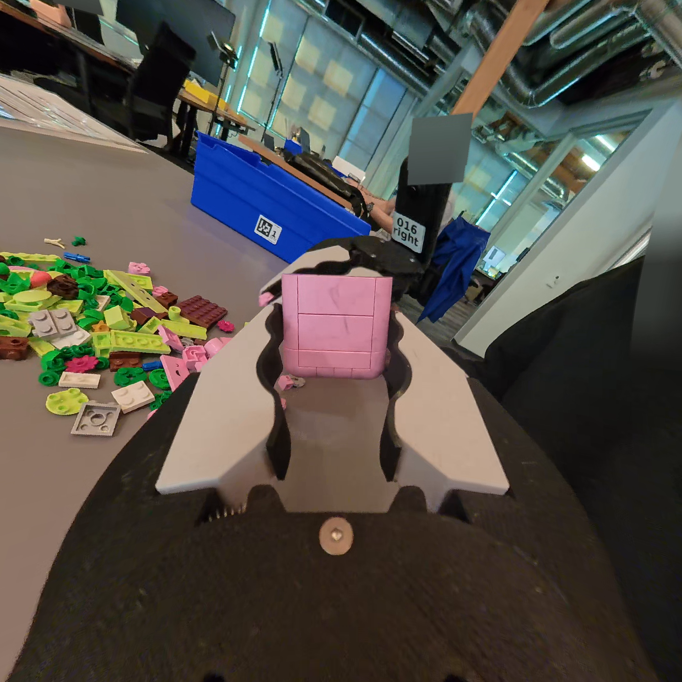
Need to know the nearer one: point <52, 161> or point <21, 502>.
Looks like point <21, 502>.
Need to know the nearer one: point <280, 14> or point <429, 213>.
Looks like point <429, 213>.
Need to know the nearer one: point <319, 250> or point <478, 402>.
Looks like point <478, 402>.
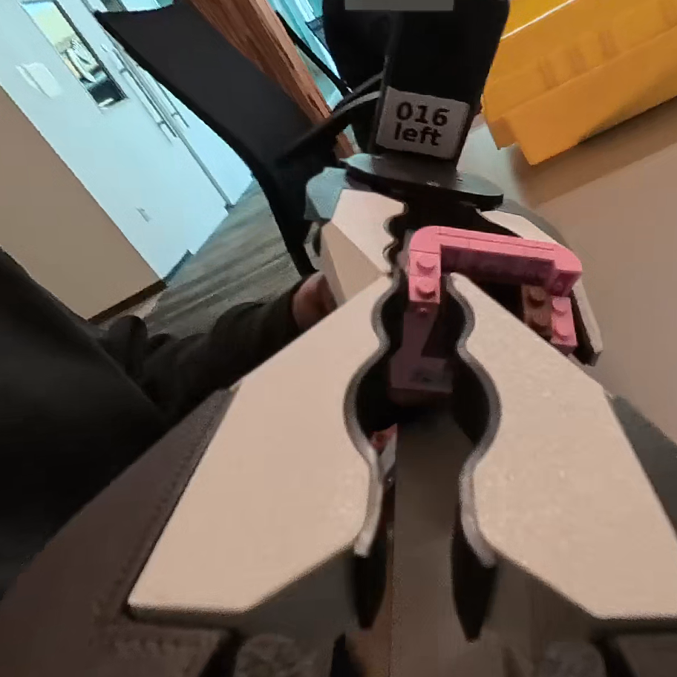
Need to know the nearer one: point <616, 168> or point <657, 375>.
Looks like point <657, 375>.
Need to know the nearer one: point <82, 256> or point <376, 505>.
Looks like point <376, 505>.
